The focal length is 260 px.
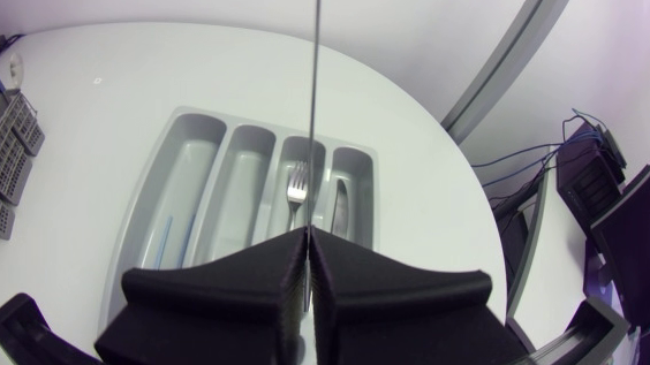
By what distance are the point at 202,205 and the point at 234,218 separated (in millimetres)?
64

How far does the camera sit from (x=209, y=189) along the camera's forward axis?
0.873 ft

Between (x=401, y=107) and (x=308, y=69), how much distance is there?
213 mm

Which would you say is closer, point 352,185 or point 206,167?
point 206,167

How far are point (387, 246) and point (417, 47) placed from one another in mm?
546

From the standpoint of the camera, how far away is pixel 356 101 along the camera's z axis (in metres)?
0.494

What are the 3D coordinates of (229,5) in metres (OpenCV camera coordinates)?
(-0.231, -0.435, 0.505)

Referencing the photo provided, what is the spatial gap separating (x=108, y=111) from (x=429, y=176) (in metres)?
0.587

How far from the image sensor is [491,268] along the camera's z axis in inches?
14.85

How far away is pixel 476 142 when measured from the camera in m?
0.850

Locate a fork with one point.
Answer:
[297,183]

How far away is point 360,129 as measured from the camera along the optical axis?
45.5 cm

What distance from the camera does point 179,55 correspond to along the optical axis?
441 mm

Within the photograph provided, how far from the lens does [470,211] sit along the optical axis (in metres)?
0.430

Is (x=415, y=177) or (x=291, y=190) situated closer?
(x=291, y=190)

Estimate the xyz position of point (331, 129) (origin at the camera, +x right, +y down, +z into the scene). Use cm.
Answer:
(1.1, -8.9, 43.7)

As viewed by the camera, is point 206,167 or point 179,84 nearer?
point 206,167

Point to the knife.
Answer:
(314,97)

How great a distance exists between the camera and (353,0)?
508 mm
